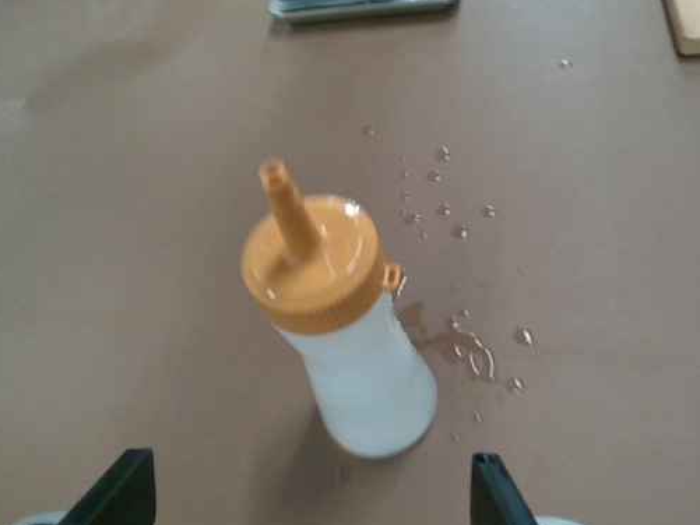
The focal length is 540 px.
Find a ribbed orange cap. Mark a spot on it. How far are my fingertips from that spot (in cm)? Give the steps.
Where the fingertips would meet: at (317, 464), depth ≈ 16.4 cm
Ribbed orange cap: at (316, 271), depth ≈ 19.2 cm
Forward = object depth - fingertip depth = 19.2 - 16.4 = 2.8 cm
Right of the fingertips ≈ -0.2 cm
Down from the fingertips ≈ -5.8 cm
Straight-line distance = √(forward² + right² + down²) = √(2.8² + (-0.2)² + (-5.8)²) = 6.4 cm
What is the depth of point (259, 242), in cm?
20.5
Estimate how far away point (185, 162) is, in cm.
49.3
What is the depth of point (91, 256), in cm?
45.2
